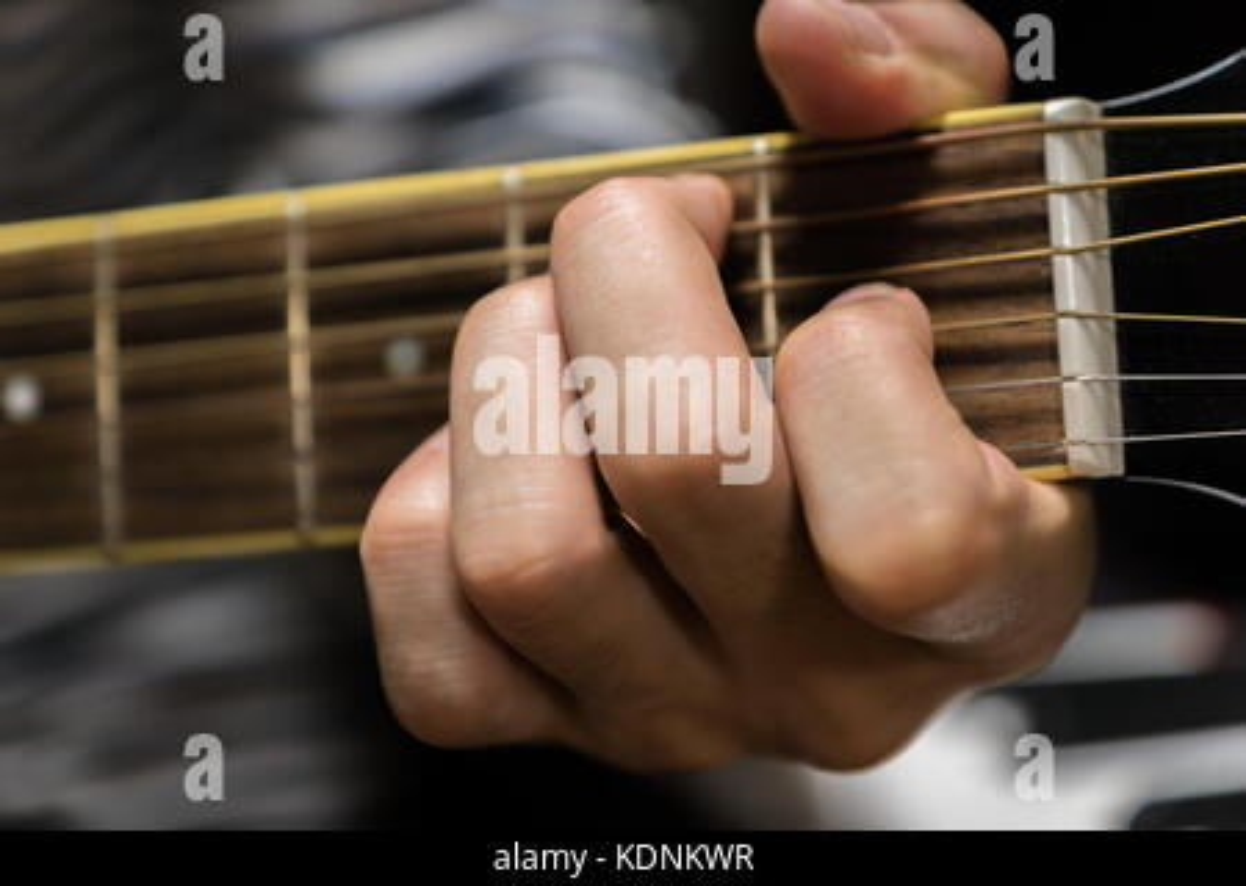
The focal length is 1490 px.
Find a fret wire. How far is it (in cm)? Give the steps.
Position in the image: (300, 366)
Opposite edges: (294, 195), (305, 538)
Apparent size = sqrt((305 - 294)^2 + (538 - 195)^2) = 343 px
Real size ≈ 4.7 cm
Distance = focal length * real size / apparent size = 1490 * 4.7 / 343 = 20.4 cm
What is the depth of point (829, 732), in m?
0.193
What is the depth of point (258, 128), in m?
0.228
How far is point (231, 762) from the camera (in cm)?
22.2
